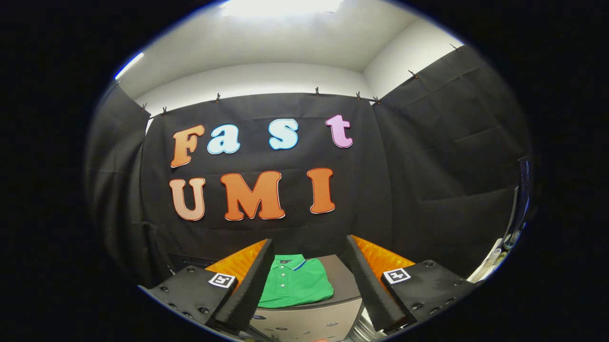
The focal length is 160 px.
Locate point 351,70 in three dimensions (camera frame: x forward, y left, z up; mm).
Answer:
(2262, -833, 2388)

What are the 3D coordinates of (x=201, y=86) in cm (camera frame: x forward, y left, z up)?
(138.6, 148.2, 143.4)

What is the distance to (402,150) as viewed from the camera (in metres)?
1.010

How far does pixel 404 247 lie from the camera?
35.61 inches

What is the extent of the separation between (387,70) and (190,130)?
280.5 centimetres

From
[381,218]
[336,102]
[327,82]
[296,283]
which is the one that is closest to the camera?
[296,283]

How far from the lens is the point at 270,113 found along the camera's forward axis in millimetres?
1015

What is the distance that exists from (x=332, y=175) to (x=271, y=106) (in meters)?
0.739

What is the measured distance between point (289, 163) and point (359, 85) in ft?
7.979

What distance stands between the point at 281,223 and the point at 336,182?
0.441m

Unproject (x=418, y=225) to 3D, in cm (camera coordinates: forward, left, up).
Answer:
(84.1, -77.2, -39.1)

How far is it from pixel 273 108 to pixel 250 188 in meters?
0.683

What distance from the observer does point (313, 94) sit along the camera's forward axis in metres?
1.152

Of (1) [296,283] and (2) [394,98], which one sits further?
(2) [394,98]

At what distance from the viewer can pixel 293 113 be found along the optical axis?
1.049 metres

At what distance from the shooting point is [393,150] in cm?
108.4

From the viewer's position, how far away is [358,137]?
3.633ft

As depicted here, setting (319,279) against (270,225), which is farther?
(270,225)

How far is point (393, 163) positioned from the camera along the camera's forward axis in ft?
3.555

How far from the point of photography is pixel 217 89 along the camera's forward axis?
4.811 feet

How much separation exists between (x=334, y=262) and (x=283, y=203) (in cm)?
49.1

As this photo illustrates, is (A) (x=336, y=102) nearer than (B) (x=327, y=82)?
Yes

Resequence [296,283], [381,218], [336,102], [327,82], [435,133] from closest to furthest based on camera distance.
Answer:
[296,283], [435,133], [381,218], [336,102], [327,82]
